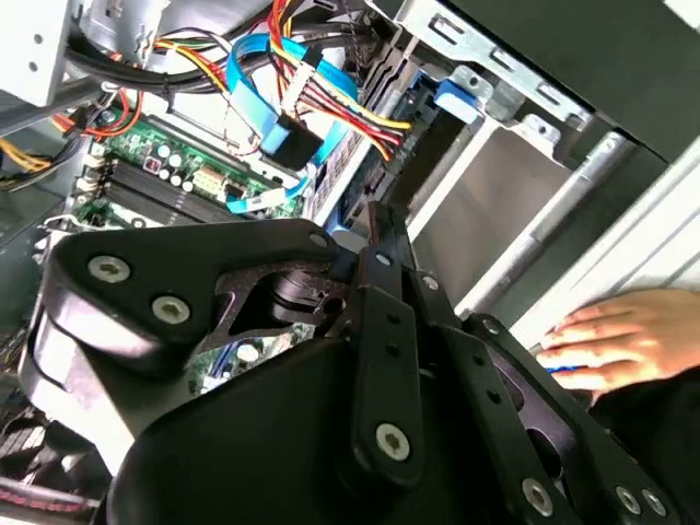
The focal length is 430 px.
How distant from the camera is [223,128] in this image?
31.7cm

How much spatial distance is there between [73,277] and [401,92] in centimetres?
14.6

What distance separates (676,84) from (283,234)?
0.150 meters

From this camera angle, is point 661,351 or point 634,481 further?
point 661,351

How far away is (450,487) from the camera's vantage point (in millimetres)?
71

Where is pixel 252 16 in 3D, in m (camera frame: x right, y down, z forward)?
(-0.064, -0.161, 0.283)

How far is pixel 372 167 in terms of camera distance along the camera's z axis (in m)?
0.190

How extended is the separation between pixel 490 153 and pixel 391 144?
0.147 metres

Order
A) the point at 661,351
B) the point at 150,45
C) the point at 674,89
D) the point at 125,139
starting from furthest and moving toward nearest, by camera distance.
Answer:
the point at 661,351
the point at 125,139
the point at 150,45
the point at 674,89

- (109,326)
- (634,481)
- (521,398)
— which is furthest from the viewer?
(521,398)

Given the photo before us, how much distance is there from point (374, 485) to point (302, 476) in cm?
1.0

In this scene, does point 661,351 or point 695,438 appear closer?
point 661,351

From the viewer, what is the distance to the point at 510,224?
0.780ft

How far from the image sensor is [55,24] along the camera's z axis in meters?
0.146

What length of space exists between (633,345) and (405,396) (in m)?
0.408

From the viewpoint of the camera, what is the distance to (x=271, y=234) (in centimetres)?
10.6

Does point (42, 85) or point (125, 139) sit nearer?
point (42, 85)

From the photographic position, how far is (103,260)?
0.072 m

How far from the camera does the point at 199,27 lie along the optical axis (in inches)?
11.28

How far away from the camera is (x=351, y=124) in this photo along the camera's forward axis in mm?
172

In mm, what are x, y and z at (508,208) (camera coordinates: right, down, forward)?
(91, -30, 246)

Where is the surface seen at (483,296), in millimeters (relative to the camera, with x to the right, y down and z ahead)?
(64, 17, 203)

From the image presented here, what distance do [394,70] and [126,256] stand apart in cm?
17.4
